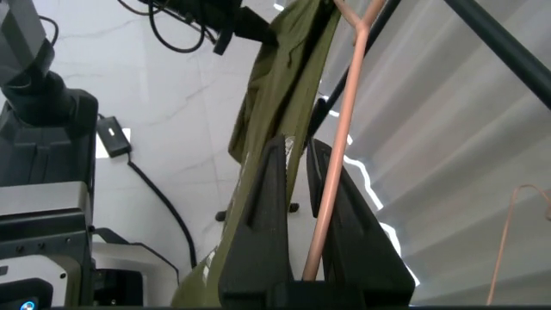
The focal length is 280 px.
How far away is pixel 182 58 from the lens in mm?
1733

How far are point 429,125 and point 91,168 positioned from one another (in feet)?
4.079

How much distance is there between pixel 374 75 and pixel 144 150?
123.4 cm

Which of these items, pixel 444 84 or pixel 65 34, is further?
pixel 65 34

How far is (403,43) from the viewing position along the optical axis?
4.207 feet

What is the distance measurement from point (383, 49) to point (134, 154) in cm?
132.2

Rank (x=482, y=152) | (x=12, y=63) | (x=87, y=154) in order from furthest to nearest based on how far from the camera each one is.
(x=482, y=152)
(x=87, y=154)
(x=12, y=63)

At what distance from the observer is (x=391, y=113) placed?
1.358 metres

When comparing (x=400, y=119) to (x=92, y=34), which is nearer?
(x=400, y=119)

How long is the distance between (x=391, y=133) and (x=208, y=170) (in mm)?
934

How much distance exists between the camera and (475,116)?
3.327 feet

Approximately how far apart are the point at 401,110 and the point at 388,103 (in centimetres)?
7.0

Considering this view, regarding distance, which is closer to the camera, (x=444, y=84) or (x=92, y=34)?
(x=444, y=84)

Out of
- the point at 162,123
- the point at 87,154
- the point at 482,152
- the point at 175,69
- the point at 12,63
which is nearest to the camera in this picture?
the point at 12,63

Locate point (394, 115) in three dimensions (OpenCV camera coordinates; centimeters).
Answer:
(58.9, -18.6, 135.4)

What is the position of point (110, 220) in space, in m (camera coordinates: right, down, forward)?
(-0.651, 0.264, 1.097)

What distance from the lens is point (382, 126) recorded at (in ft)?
4.665

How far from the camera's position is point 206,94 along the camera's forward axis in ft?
5.316

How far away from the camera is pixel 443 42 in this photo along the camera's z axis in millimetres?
1067

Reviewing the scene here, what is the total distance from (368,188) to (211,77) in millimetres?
1130

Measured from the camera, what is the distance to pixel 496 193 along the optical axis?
37.49 inches

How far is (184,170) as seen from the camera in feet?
4.300

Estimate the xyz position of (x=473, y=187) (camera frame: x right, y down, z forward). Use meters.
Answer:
(0.752, 0.126, 1.034)
